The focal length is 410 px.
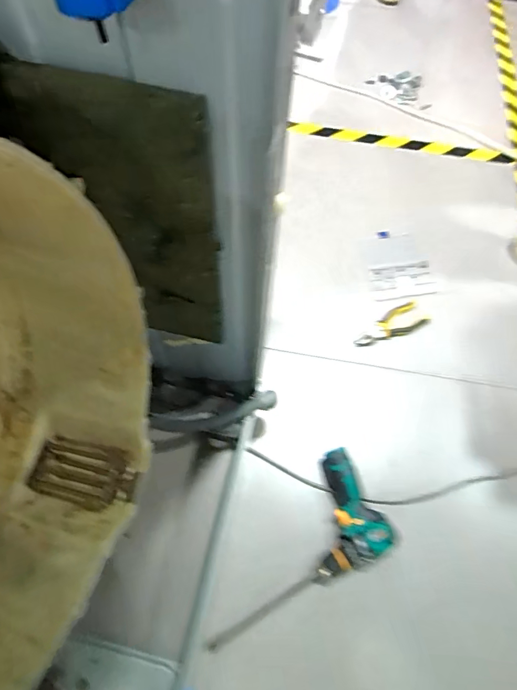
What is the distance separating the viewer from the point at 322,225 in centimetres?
119.5

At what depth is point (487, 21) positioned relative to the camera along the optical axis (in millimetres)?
1611

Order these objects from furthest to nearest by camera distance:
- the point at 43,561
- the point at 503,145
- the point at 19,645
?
1. the point at 503,145
2. the point at 43,561
3. the point at 19,645

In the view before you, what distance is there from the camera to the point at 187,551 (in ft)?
2.52

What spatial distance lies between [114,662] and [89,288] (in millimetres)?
580

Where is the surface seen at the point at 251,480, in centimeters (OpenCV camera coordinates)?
(-1.5, 27.8, 84.3)

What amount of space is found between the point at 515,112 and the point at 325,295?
3.235 feet

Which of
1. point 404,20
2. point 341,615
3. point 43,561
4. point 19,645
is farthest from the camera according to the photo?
point 404,20

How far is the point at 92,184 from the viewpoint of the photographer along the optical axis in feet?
1.33

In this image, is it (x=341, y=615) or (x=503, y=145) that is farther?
(x=503, y=145)

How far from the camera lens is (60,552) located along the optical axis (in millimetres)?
561

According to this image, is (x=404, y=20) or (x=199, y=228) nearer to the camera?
(x=199, y=228)

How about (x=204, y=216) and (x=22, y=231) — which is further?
(x=22, y=231)

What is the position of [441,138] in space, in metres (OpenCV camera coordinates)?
(0.601, -0.679, 1.357)

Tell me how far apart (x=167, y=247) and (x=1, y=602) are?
484mm

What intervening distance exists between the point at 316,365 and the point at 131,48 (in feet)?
2.52

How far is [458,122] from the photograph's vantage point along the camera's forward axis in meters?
1.42

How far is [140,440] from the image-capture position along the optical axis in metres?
0.64

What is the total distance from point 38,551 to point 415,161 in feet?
4.54

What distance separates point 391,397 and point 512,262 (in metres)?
0.52

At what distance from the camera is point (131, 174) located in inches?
15.42

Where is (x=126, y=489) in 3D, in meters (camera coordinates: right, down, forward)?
(-0.201, 0.220, 0.629)

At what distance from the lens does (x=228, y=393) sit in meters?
0.88
